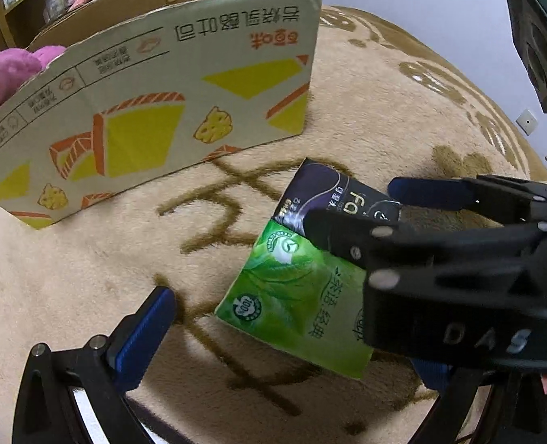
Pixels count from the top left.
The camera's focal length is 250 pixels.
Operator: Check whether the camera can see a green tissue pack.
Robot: Yes.
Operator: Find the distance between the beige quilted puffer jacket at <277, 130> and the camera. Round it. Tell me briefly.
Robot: I can't tell, because I don't see any beige quilted puffer jacket.
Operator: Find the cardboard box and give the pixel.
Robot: <143, 122>
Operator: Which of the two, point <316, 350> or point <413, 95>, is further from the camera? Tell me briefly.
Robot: Given point <316, 350> and point <413, 95>, the farther one from the lens is point <413, 95>.
